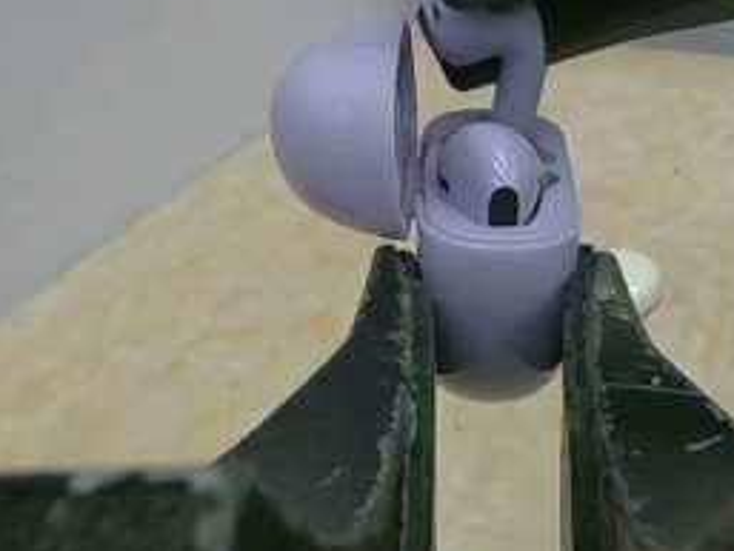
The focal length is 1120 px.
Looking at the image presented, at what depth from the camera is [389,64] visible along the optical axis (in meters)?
0.131

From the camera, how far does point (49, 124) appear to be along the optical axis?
0.759 metres

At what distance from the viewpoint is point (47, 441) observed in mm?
639

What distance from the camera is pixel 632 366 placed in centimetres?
11.3

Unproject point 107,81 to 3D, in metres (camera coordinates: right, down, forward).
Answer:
(-0.177, -0.135, 0.784)

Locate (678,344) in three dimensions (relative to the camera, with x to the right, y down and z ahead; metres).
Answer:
(0.160, 0.035, 0.568)

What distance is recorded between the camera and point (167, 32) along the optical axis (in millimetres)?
812

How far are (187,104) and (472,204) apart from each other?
0.734 m

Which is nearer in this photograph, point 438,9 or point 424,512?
point 424,512

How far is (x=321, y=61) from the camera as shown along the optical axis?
0.441ft

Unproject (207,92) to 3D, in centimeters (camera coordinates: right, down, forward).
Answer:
(-11.9, -13.9, 85.2)

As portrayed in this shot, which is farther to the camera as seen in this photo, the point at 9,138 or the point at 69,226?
the point at 69,226

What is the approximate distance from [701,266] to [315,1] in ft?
1.446

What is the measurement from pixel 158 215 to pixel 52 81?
12.5 cm

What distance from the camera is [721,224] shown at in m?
0.644

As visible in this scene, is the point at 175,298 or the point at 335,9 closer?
the point at 175,298

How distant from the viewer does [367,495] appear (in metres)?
0.082

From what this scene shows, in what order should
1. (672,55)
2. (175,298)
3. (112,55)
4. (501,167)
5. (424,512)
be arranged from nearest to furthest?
(424,512) → (501,167) → (175,298) → (112,55) → (672,55)

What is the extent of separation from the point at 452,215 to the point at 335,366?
28mm

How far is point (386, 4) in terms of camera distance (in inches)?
38.78

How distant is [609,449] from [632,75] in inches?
30.54

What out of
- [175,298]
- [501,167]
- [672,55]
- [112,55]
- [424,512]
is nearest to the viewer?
[424,512]

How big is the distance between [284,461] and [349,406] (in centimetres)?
1.4
